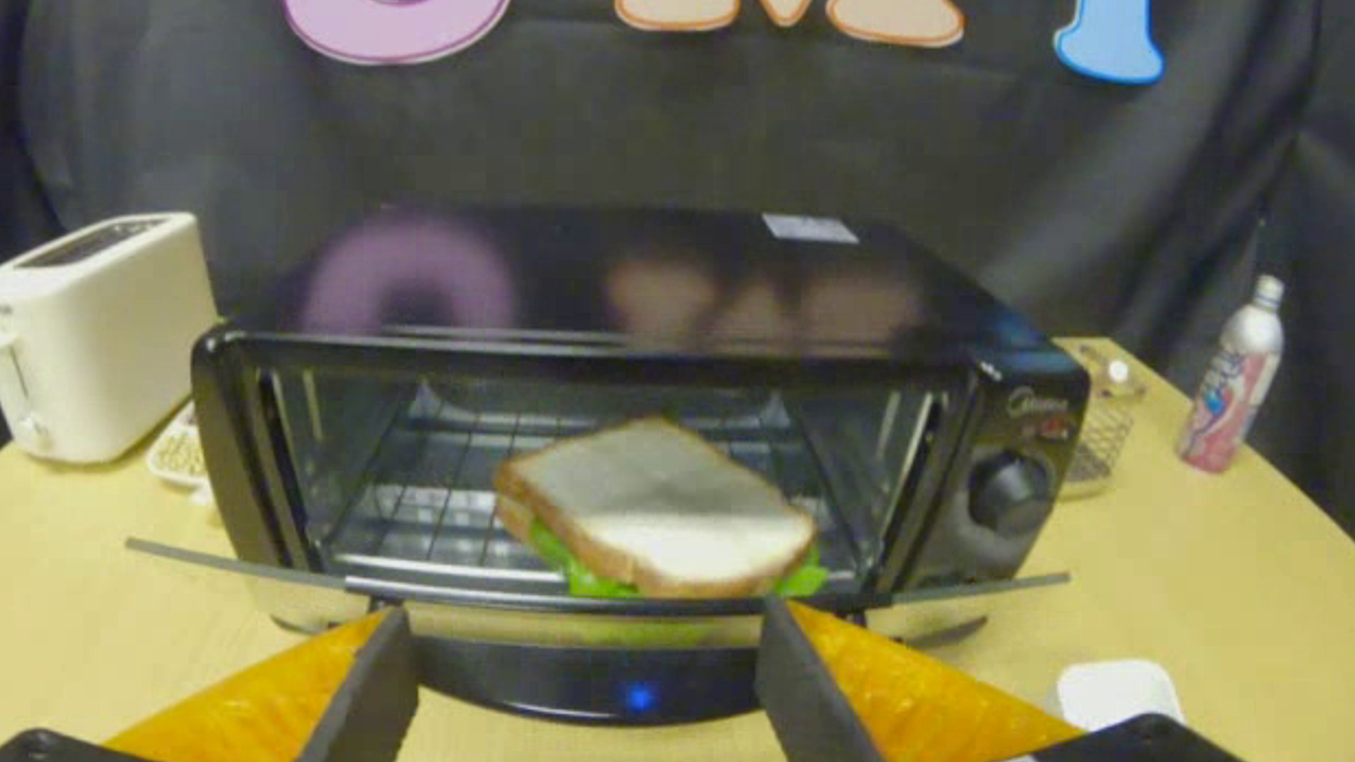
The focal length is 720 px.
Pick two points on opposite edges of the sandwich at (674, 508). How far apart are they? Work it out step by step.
Physical size ≈ 13.1 cm
Opposite edges: (495, 508), (795, 508)
Apparent size = 795 − 495 = 300 px
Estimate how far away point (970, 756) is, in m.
0.08
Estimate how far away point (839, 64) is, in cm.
61.8
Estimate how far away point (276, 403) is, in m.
0.25
